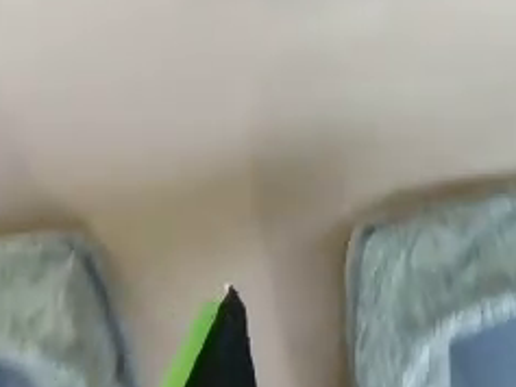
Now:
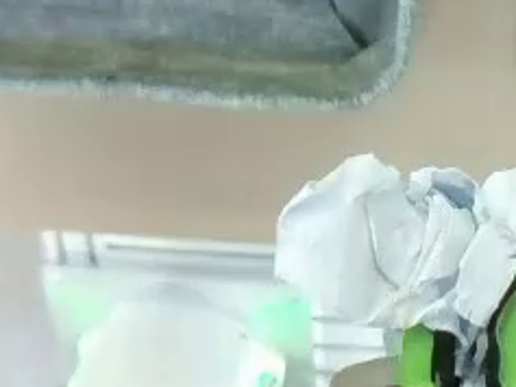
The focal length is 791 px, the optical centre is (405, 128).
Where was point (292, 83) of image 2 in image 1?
out of view
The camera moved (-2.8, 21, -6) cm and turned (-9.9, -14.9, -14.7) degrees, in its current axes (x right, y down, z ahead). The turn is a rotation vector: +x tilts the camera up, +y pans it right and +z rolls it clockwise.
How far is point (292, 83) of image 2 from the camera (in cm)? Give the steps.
Same point in image 1: out of view, so can't triangulate
Depth by eye ≈ 36.0 cm
